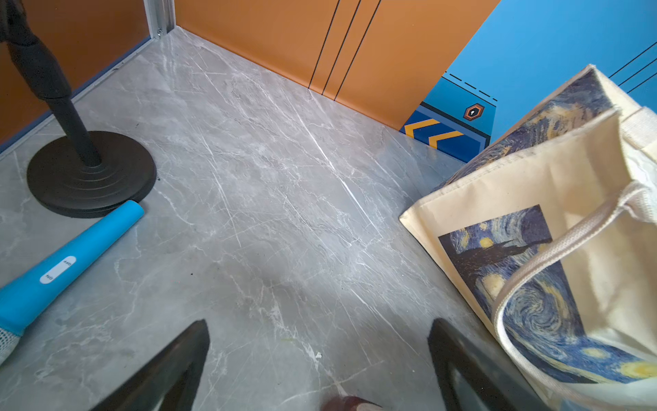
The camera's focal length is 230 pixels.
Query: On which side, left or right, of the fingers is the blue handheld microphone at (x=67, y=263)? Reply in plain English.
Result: The lateral correction needed for the blue handheld microphone at (x=67, y=263) is to the left.
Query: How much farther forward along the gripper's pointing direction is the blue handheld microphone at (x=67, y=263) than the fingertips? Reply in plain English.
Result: The forward distance from the fingertips along the gripper's pointing direction to the blue handheld microphone at (x=67, y=263) is 0.103 m.
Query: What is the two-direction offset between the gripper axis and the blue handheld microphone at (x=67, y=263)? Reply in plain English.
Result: The alignment correction needed for the blue handheld microphone at (x=67, y=263) in the gripper's frame is 0.234 m left and 0.055 m down.
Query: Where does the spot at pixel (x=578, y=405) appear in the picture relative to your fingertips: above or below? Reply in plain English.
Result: The spot at pixel (x=578, y=405) appears below the fingertips in the picture.
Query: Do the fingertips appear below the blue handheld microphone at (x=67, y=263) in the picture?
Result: Yes.
